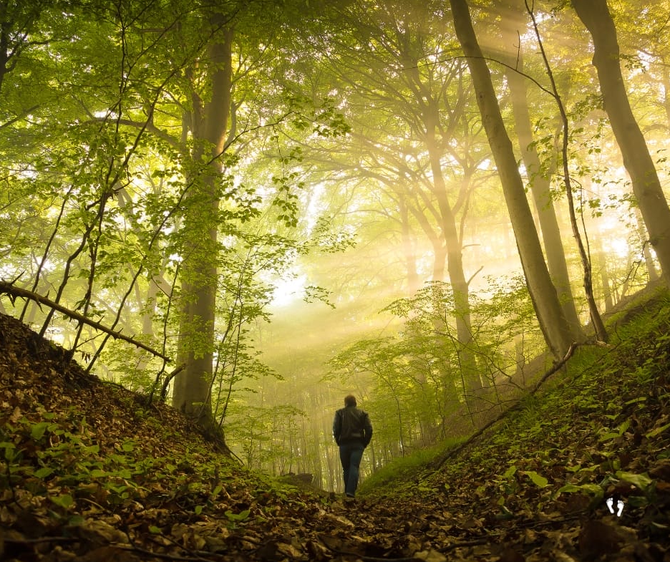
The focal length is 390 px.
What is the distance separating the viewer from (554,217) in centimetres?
1151

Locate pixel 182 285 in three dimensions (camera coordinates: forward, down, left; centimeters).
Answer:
(959, 11, 380)

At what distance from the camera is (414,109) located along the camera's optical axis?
554 inches

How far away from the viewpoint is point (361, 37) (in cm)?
1165

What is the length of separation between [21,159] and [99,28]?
235 inches

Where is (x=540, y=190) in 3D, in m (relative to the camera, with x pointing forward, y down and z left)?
(12.10, -2.85, -6.42)

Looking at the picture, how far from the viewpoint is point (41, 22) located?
9200mm

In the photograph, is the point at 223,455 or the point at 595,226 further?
the point at 595,226

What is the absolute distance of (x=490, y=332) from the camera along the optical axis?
381 inches

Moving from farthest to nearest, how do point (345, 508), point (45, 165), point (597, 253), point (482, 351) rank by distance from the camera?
1. point (597, 253)
2. point (482, 351)
3. point (45, 165)
4. point (345, 508)

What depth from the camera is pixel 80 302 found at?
4875 mm

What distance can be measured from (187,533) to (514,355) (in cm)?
2345

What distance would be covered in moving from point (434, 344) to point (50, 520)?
34.2ft

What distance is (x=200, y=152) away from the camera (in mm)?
8455

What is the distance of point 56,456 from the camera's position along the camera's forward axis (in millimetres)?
2435

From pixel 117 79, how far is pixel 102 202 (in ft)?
6.50

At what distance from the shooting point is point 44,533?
4.69 feet

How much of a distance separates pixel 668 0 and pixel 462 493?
49.5 feet

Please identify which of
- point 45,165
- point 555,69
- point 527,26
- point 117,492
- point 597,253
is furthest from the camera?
point 597,253

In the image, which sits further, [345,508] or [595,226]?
[595,226]

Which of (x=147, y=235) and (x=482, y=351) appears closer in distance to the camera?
(x=147, y=235)

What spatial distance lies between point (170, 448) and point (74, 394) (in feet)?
4.17

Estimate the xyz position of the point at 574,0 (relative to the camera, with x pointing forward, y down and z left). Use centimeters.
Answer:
(770, -559, -477)
